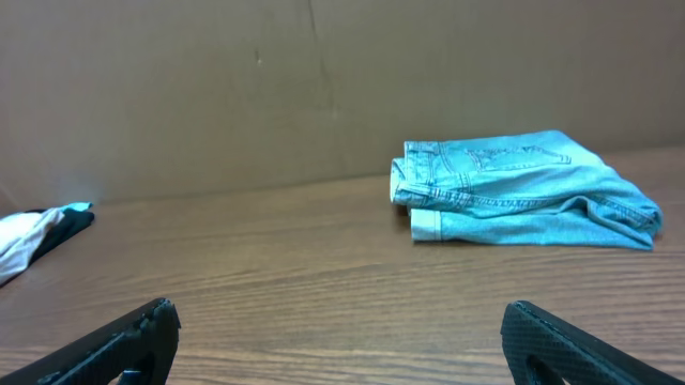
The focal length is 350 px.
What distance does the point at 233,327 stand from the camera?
14.11 inches

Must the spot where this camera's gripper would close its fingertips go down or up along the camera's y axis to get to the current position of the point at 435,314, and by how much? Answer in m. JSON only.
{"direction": "down", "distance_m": 0.081}

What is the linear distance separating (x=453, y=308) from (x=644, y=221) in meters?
0.222

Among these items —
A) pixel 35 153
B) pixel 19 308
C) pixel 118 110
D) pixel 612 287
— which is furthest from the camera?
pixel 35 153

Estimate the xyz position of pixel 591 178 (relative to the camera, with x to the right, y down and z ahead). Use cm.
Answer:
(29.5, -1.5, 40.2)

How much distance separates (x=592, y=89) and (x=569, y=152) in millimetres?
123

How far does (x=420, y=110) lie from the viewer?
22.55 inches

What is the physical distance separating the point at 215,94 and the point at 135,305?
1.167 ft

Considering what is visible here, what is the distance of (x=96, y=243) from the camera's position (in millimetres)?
599

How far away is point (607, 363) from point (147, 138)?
2.445 ft

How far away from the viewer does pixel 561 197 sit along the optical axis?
0.402 meters

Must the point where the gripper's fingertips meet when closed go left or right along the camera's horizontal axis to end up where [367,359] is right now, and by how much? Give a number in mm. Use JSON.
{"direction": "right", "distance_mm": 24}

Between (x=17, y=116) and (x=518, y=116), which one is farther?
(x=17, y=116)

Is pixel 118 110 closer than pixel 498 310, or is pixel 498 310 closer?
pixel 498 310

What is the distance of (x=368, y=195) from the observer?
0.574 m

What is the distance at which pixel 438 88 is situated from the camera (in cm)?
55.1

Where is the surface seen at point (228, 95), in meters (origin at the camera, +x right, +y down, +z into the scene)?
(-0.191, -0.164, 0.596)

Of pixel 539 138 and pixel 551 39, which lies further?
pixel 539 138

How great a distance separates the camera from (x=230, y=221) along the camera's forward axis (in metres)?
0.580

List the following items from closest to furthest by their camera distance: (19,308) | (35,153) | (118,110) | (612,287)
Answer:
(612,287)
(19,308)
(118,110)
(35,153)

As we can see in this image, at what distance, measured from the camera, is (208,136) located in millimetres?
642

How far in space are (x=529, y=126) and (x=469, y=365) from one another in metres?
0.435

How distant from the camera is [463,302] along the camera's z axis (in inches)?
13.11

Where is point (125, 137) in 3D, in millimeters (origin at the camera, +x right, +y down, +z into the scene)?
(-415, -104, 670)

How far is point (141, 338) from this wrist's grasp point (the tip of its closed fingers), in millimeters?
48

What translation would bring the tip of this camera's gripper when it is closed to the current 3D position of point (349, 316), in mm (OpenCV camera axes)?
(10, 89, 250)

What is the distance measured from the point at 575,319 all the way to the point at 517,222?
0.129m
